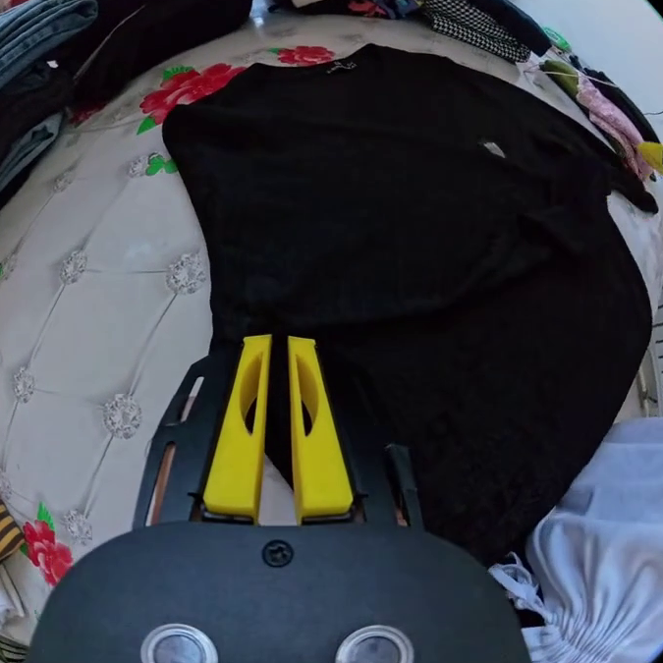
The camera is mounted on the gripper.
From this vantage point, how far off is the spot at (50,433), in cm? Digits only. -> 16.7
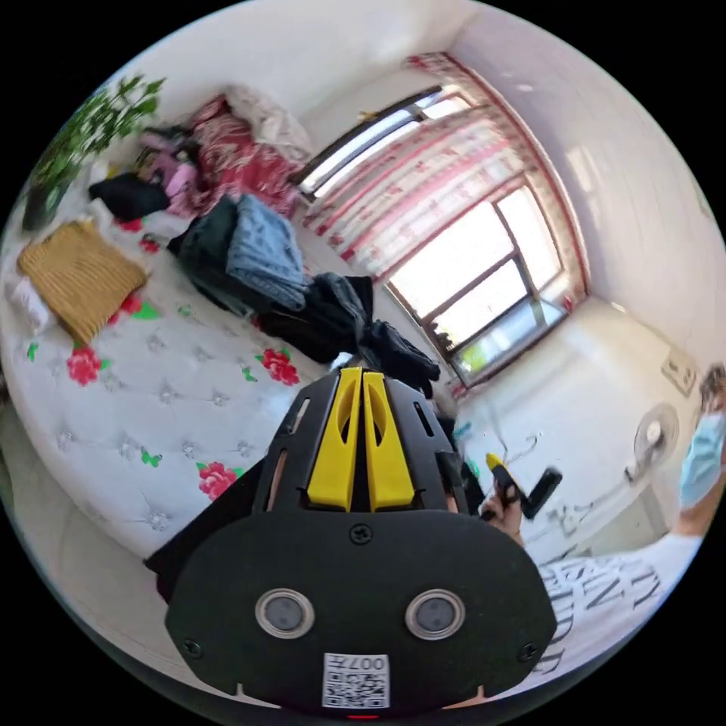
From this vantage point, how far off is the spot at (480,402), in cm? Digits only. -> 289.5
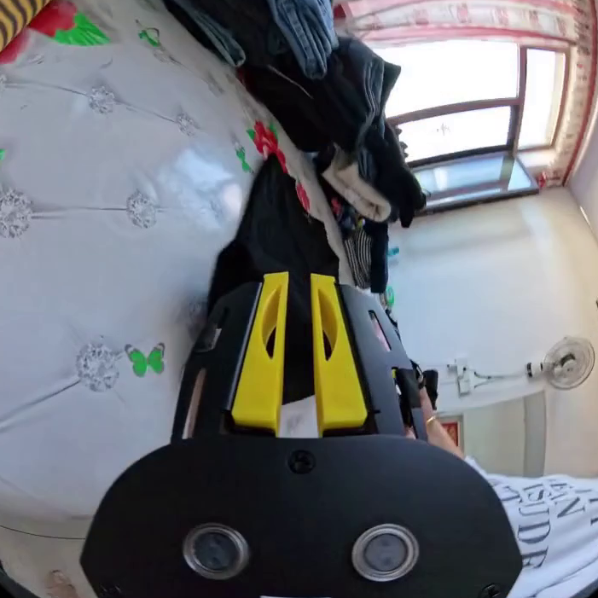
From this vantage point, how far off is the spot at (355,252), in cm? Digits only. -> 115.1
